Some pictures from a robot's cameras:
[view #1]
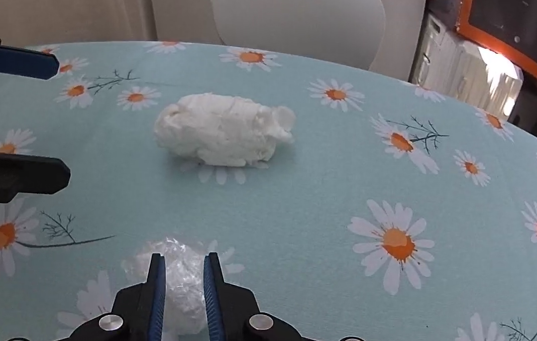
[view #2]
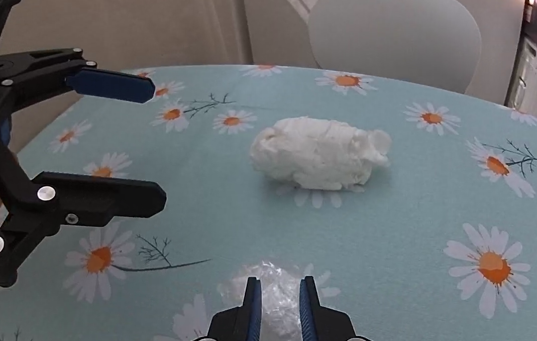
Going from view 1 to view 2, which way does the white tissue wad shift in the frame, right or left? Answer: right
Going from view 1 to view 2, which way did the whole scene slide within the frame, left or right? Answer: right
